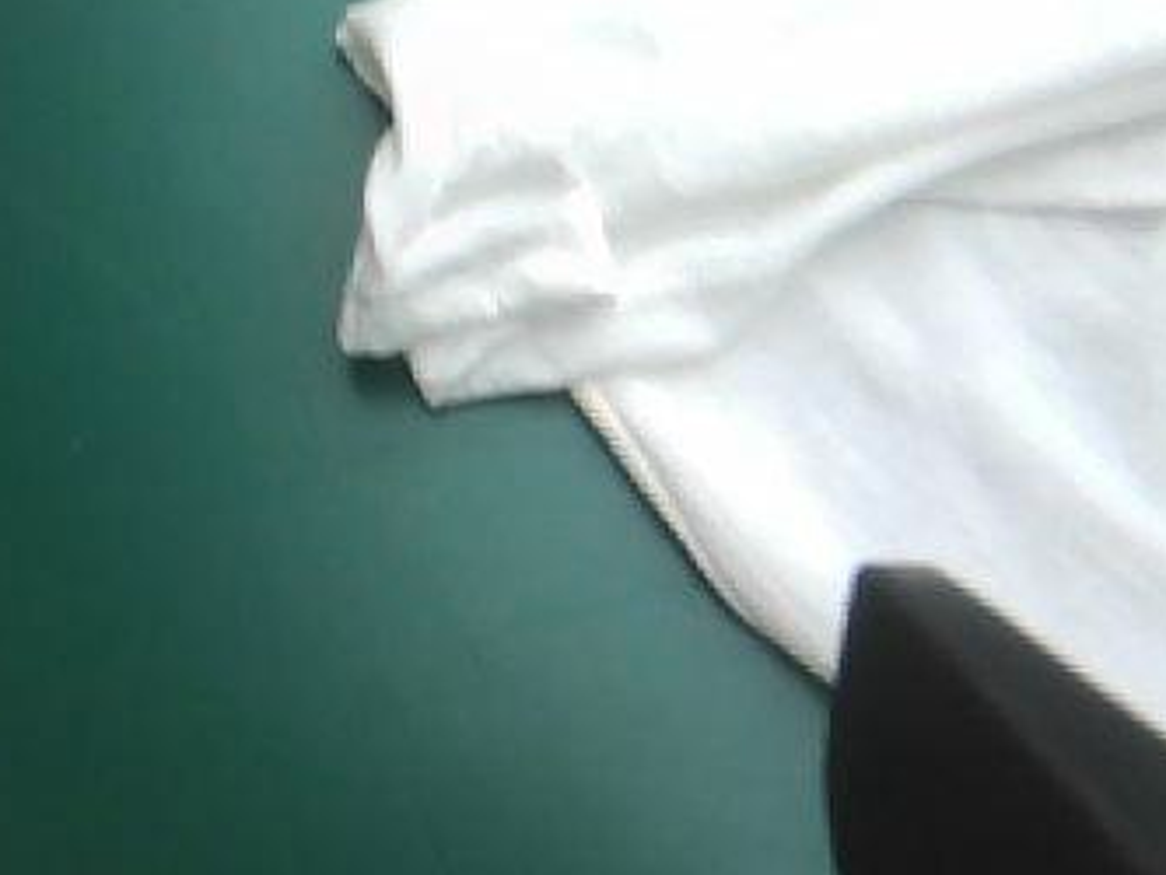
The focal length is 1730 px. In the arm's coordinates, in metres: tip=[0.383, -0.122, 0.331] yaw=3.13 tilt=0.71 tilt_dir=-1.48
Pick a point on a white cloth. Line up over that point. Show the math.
White cloth: at (982, 211)
Where the gripper would land: (454, 795)
Error right in the picture ≈ 0.120 m
Error up in the picture ≈ 0.118 m
Picture right, in the arm's axes = (cos(yaw), sin(yaw)) = (cos(3.13), sin(3.13)) = (-1.000, 0.012)
Picture up, in the arm's axes = (-sin(yaw), cos(yaw)) = (-0.012, -1.000)
Move = error right · picture right + error up · picture up = 0.120 · (-1.000, 0.012) + 0.118 · (-0.012, -1.000) = (-0.121, -0.117) m
New position = tip + move = (0.383, -0.122) + (-0.121, -0.117) = (0.262, -0.239) m
Length of the move = √((-0.121)² + (-0.117)²) = 0.168 m
Lined up before the move (within 0.02 m)? 0.168 ≥ 0.02, so no
